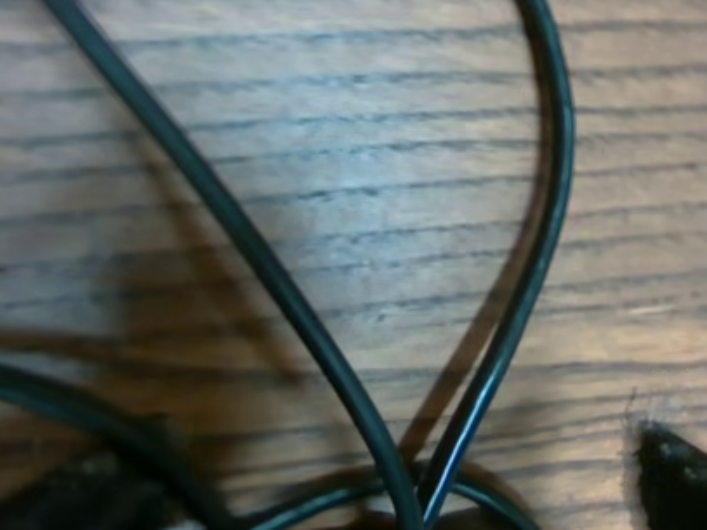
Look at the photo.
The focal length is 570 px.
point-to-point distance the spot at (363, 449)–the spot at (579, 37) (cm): 10
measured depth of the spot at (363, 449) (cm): 11
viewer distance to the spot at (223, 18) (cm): 10
